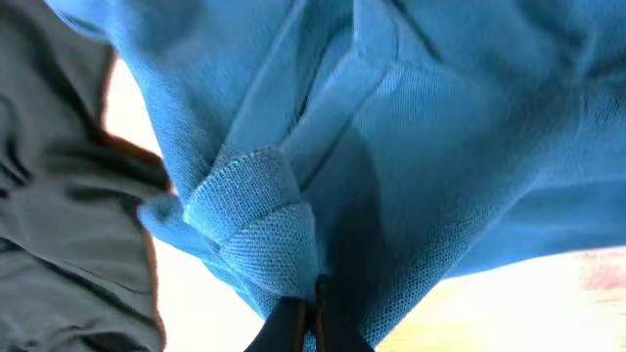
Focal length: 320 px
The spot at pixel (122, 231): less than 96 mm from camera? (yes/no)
no

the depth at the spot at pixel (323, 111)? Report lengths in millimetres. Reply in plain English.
In camera coordinates, the spot at pixel (323, 111) has a depth of 168 mm.

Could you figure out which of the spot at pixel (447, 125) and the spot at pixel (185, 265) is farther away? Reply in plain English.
When the spot at pixel (447, 125) and the spot at pixel (185, 265) are compared by camera distance, the farther is the spot at pixel (185, 265).

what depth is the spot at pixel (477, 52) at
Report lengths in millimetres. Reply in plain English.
The camera is separated from the spot at pixel (477, 52) by 175 mm.

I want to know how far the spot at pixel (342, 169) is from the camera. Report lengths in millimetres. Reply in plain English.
The camera is separated from the spot at pixel (342, 169) by 173 mm.

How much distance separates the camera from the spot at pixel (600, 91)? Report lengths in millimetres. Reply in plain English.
The depth of the spot at pixel (600, 91) is 180 mm.

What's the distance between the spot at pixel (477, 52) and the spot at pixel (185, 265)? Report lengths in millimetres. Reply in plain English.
The distance of the spot at pixel (477, 52) from the spot at pixel (185, 265) is about 256 mm.

